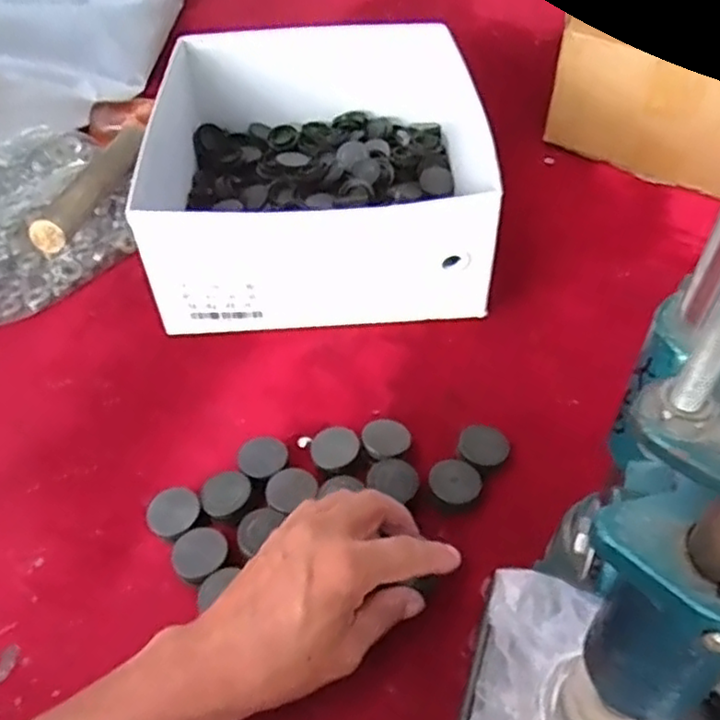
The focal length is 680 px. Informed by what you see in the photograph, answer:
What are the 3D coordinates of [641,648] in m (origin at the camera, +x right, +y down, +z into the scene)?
(0.094, 0.096, 0.227)

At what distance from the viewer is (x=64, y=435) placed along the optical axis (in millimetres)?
494

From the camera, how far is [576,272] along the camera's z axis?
58.5cm

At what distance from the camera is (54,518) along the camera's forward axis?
453mm

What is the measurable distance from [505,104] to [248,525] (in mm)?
606

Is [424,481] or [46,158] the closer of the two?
[424,481]

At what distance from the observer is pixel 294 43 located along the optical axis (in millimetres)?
690

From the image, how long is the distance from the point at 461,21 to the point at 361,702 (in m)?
0.888

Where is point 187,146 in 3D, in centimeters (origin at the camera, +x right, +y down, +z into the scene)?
(-17.1, -21.1, 67.4)

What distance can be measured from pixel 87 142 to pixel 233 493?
468 mm

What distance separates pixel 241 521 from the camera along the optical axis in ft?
1.404

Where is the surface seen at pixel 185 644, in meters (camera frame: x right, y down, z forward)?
(-0.085, 0.139, 0.333)

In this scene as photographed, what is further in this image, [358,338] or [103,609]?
[358,338]

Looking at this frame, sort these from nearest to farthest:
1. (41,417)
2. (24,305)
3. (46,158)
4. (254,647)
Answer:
1. (254,647)
2. (41,417)
3. (24,305)
4. (46,158)

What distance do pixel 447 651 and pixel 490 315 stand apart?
27.2 centimetres

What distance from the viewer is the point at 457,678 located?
14.70 inches

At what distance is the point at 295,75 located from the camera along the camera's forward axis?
2.336 feet

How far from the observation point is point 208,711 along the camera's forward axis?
313 mm

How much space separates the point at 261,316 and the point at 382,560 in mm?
262

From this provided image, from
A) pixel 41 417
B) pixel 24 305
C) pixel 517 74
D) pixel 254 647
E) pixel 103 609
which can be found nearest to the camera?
pixel 254 647

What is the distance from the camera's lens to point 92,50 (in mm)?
837

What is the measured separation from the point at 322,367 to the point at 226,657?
249mm

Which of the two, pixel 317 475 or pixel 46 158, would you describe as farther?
pixel 46 158
